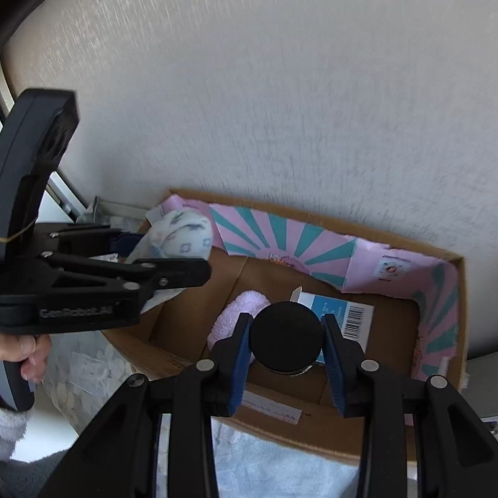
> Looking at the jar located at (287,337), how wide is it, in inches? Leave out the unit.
1.3
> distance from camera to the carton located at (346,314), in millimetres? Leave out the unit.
224
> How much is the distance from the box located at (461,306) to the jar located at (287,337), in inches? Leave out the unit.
5.6
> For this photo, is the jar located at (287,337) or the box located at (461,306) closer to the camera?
jar
